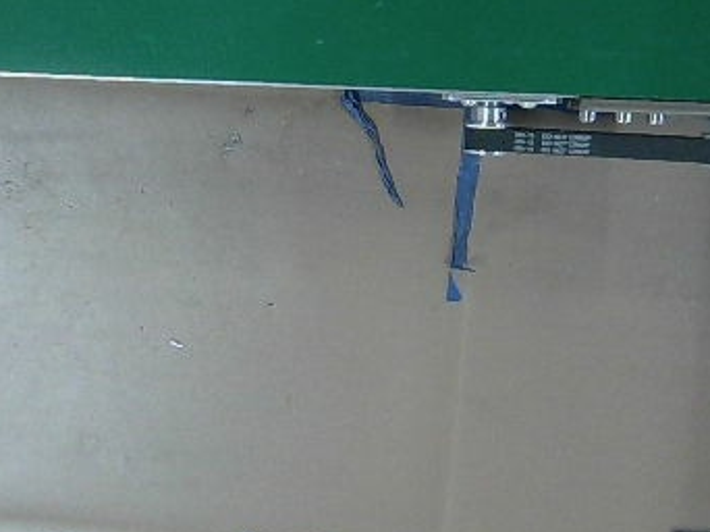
Depth estimate for the point at (x=138, y=50), please. I need it in centimeters. Answer in JSON.
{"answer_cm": 39.7}
Need to know the nearer one: the point at (x=420, y=86) or the point at (x=432, y=138). Answer in JSON.
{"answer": "point at (x=420, y=86)"}
I want to know how far the point at (x=482, y=506) is from the camera. I need it in centimeters. Answer in JSON.
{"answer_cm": 50.9}
What is the direct line distance between the point at (x=704, y=221) and the point at (x=138, y=50)? I need it in centimeters. Answer in JSON.
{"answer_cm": 28.3}
What depth would a depth sensor at the camera report for the point at (x=497, y=1)? I need it in centimeters. Answer in JSON.
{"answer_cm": 39.5}
what is distance of the point at (x=704, y=221) to the camera
I need it in centimeters. Answer in JSON.
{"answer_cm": 48.2}
What's the z-distance of the point at (x=619, y=267) from the camera? I need it in centimeters. Answer in JSON.
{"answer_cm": 48.6}
